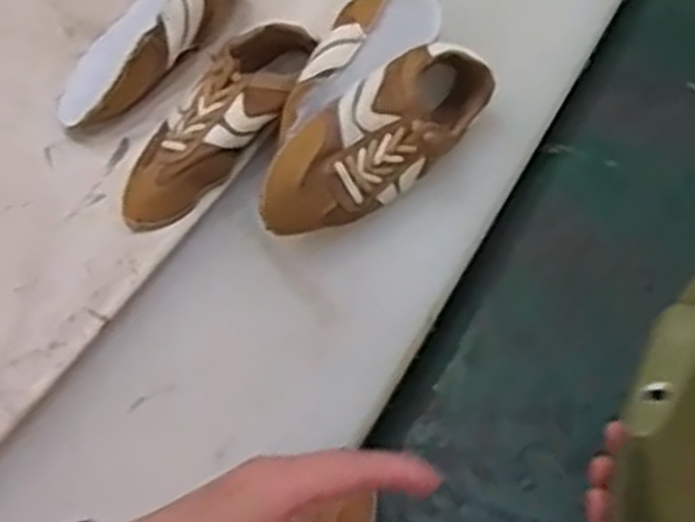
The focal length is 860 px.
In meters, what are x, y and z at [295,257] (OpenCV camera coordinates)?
(-0.039, -0.003, 0.762)

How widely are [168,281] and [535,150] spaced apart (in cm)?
34.7

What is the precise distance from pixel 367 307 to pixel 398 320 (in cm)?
2.9

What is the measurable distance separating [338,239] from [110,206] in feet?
0.687

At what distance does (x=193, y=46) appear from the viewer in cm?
92.2

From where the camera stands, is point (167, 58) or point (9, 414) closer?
point (9, 414)

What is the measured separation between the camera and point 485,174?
0.785 metres

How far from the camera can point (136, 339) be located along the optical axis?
739 millimetres

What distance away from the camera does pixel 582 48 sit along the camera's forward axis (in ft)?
2.923

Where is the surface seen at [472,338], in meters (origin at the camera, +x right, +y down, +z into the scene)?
(0.109, 0.067, 0.742)

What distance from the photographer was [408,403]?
0.727 metres

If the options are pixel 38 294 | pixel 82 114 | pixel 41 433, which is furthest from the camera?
pixel 82 114

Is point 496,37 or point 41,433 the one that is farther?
point 496,37

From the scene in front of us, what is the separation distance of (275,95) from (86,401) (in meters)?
0.296

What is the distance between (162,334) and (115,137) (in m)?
0.235

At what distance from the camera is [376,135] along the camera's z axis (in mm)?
753

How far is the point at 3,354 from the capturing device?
757 millimetres

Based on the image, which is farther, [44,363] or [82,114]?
[82,114]

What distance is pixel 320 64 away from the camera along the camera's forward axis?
0.803 meters

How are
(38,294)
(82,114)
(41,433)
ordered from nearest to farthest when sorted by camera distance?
(41,433)
(38,294)
(82,114)

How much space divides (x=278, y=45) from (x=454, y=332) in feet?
1.077

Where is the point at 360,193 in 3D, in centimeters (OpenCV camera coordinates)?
(1.5, -5.8, 75.3)

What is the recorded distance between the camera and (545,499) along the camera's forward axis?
0.647 m
